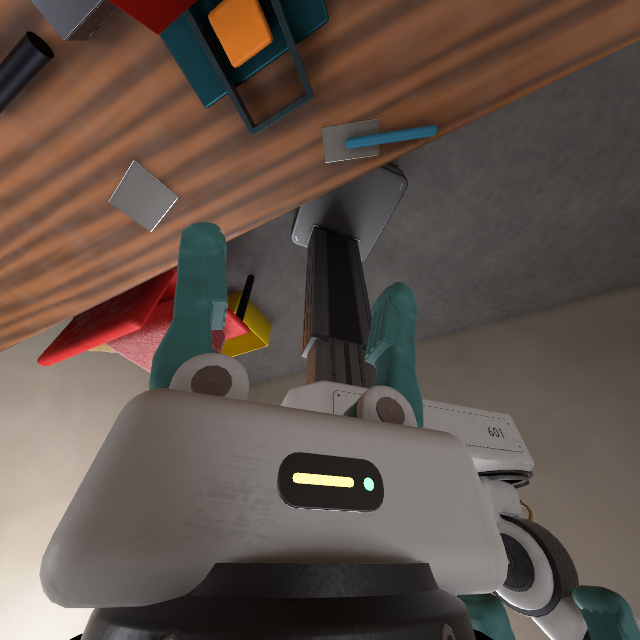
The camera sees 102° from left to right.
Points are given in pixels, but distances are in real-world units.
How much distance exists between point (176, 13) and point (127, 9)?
0.05 meters

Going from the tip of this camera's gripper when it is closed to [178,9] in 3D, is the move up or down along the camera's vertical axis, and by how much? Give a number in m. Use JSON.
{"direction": "up", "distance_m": 0.309}

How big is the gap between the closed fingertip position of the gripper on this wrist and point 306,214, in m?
1.12

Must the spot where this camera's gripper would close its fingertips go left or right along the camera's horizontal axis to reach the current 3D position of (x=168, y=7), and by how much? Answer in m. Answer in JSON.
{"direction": "left", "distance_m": 0.151}

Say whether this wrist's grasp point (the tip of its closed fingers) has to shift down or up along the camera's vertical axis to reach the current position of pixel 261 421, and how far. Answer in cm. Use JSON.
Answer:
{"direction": "down", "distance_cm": 4.0}

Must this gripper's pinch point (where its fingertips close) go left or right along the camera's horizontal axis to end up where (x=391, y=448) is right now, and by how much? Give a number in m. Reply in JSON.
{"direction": "right", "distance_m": 0.020}

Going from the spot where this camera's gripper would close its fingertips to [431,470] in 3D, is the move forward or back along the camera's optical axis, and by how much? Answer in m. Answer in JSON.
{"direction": "back", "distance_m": 0.070}

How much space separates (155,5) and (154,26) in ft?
0.08

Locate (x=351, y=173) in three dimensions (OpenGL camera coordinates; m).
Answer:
(0.055, 0.255, -0.446)

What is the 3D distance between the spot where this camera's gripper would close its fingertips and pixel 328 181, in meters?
0.40

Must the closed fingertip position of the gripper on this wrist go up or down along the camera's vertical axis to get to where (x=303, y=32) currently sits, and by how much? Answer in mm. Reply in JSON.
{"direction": "up", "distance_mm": 337}

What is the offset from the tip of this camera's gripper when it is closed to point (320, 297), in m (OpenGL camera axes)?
(0.007, 0.054, -0.743)

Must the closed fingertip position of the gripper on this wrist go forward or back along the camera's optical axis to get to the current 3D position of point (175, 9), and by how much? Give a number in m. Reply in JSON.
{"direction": "forward", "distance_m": 0.150}

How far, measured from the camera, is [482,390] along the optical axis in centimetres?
176.6

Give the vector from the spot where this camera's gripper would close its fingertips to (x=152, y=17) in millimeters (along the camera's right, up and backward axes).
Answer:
(-169, 294, -147)

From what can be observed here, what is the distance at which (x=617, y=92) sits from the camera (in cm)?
103.1

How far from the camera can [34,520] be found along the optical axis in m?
1.40

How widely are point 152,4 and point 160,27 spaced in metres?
0.03

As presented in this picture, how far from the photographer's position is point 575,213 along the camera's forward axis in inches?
54.88

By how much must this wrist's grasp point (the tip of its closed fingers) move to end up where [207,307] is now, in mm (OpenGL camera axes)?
(-29, -18, 41)
